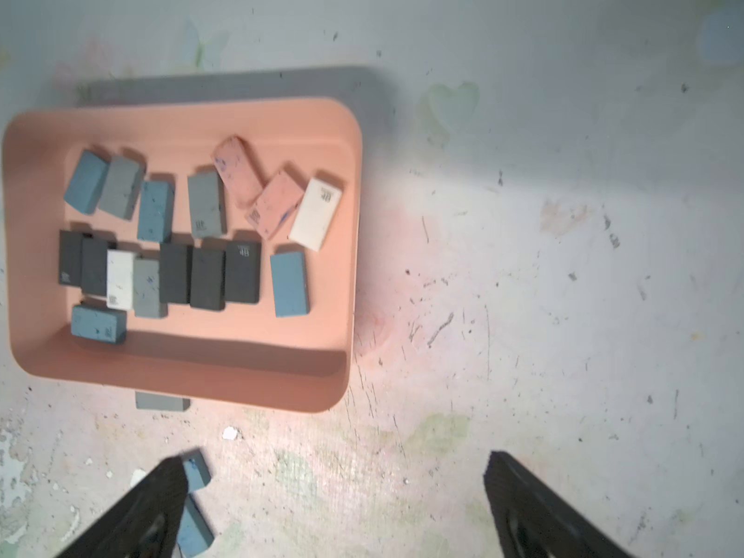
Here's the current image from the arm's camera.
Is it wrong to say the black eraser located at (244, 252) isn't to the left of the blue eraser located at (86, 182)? no
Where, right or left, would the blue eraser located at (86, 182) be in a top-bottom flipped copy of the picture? left
